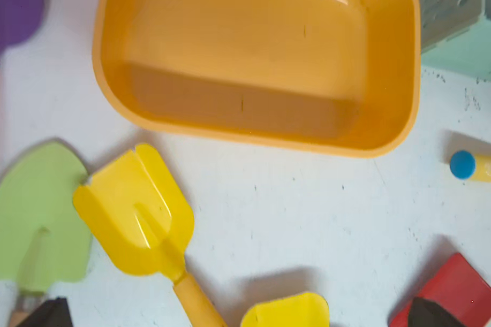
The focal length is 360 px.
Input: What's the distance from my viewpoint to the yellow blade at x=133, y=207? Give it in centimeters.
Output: It's roughly 27.8 centimeters from the lens.
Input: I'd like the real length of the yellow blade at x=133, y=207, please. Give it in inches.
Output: Approximately 3.9 inches.
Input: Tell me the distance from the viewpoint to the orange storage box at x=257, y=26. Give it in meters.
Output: The depth is 0.330 meters.
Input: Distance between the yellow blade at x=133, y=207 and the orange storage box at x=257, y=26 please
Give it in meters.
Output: About 0.182 meters.
